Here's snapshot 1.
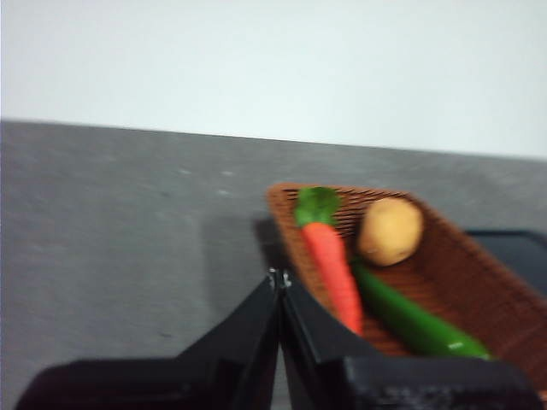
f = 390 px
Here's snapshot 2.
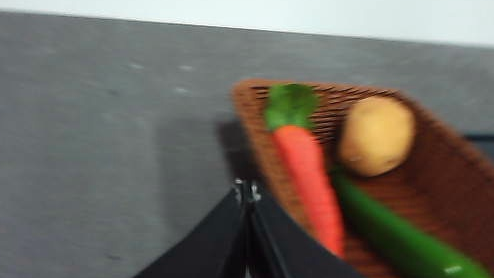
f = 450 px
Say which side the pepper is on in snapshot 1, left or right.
right
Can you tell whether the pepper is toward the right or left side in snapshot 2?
right
